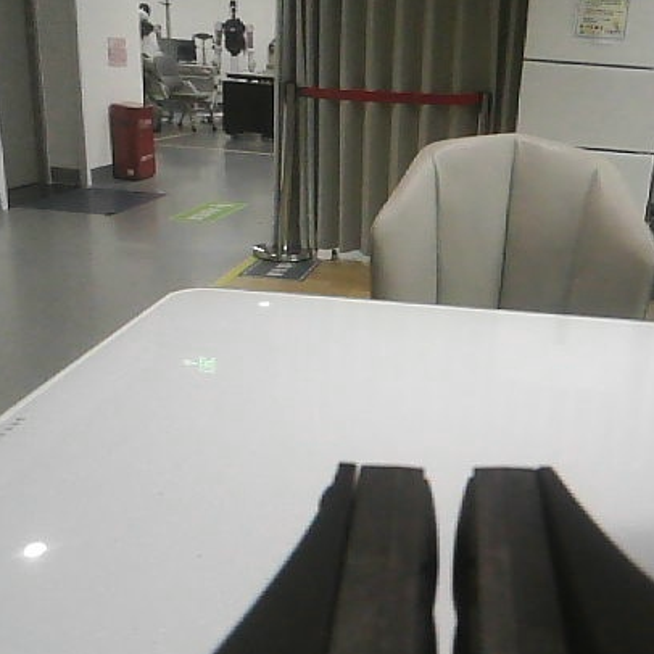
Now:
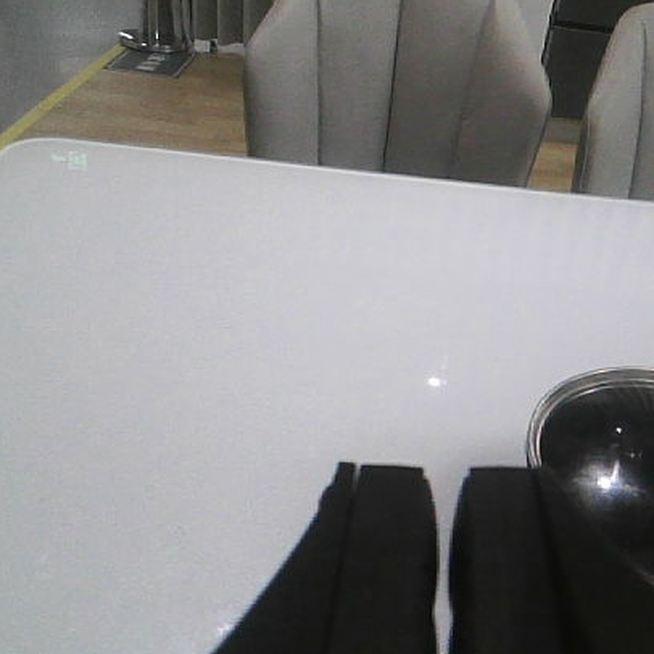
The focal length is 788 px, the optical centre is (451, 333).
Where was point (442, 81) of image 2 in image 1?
[551, 244]
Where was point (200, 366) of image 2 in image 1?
[342, 454]
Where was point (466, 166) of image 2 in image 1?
hidden
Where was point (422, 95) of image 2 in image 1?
[533, 259]
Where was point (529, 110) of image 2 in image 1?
[637, 264]
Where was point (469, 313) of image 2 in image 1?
[598, 416]
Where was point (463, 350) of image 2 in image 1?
[596, 445]
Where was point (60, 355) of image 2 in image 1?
[216, 443]
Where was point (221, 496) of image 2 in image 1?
hidden
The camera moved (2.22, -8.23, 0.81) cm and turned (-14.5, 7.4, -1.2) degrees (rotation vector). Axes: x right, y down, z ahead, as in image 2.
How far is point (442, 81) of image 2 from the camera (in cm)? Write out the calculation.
Match in image 1: (551, 244)
Lens distortion: small
Without the rotation = (551, 244) rotated by (14.5, -7.4, 1.2) degrees = (455, 34)
Shift in y = 34 - 81 = -47 px
Pixels from centre = 34 - 333 = -299 px
Depth = (focal length · move down - pixels from centre · move ahead) / shift = (788 · (-8.23) - (-299) · 0.81) / (-47) = (-6485.24 - (-242.19)) / (-47) = -6243.05 / (-47) = 132.8 cm
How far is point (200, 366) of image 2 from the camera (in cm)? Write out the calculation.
Match in image 1: (342, 454)
Lens distortion: small
Without the rotation = (342, 454) rotated by (14.5, -7.4, 1.2) degrees = (236, 250)
Shift in y = 250 - 366 = -116 px
Pixels from centre = 250 - 333 = -83 px
Depth = (focal length · move down - pixels from centre · move ahead) / shift = (788 · (-8.23) - (-83) · 0.81) / (-116) = (-6485.24 - (-67.23)) / (-116) = -6418.01 / (-116) = 55.3 cm
